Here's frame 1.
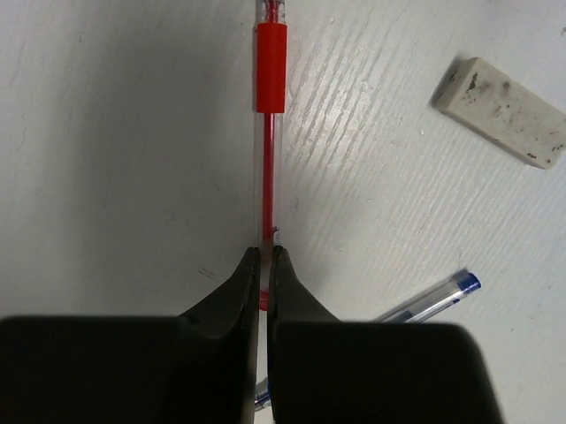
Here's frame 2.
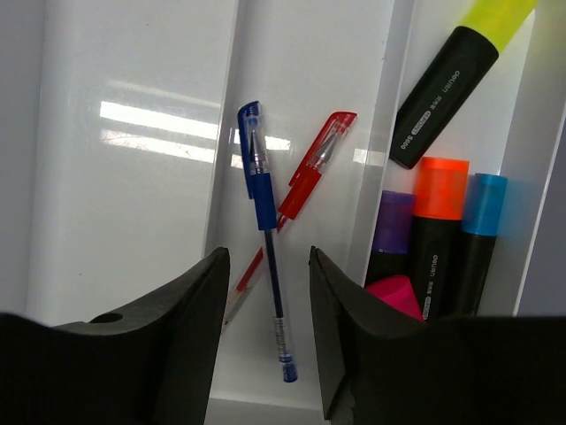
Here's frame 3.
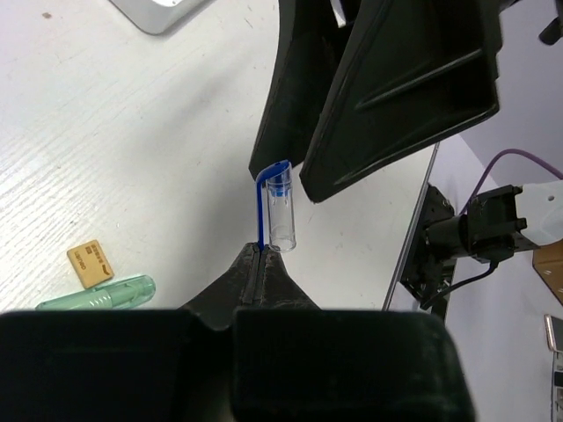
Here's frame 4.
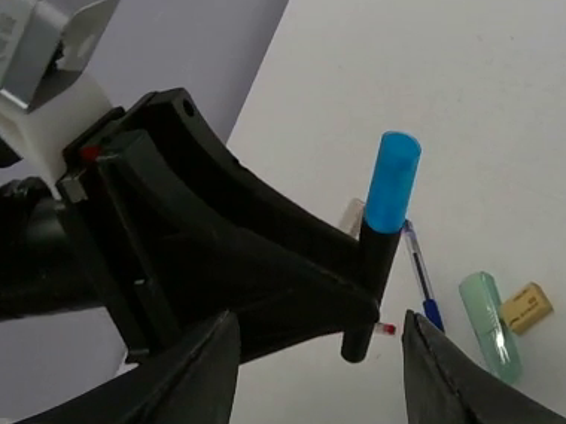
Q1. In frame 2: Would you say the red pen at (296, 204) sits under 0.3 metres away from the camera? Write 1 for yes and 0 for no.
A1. 1

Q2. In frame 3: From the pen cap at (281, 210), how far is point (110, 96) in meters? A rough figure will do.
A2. The segment joining the pen cap at (281, 210) and point (110, 96) has a length of 0.26 metres.

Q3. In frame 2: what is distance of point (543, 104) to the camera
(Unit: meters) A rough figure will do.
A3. Point (543, 104) has a depth from the camera of 0.18 metres.

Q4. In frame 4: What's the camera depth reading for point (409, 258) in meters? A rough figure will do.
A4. Measured from the camera, point (409, 258) is 0.51 metres away.

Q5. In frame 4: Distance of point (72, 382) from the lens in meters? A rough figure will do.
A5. The z-distance from the camera to point (72, 382) is 0.93 metres.

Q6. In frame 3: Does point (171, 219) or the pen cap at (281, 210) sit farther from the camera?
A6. Ranking point (171, 219) and the pen cap at (281, 210) by depth, the farther comes out as point (171, 219).

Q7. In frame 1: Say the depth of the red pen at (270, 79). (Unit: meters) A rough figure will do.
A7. Judging by eye, the red pen at (270, 79) is 0.12 metres from the camera.

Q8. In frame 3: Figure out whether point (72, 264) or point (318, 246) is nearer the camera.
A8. Of point (318, 246) and point (72, 264), the one in front from the camera's view is point (72, 264).

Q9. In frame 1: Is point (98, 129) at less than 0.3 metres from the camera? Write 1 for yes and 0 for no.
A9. 1

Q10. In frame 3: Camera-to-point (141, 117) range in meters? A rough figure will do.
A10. Along the camera's viewing axis, point (141, 117) is 0.33 metres out.

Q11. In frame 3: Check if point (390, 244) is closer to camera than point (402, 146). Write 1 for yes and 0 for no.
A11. 0

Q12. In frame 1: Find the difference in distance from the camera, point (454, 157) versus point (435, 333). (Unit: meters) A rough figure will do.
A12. With point (435, 333) set to zero depth, point (454, 157) sits at 0.11 metres.

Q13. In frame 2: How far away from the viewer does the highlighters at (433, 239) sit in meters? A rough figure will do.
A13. The highlighters at (433, 239) sit 0.19 metres from the camera.

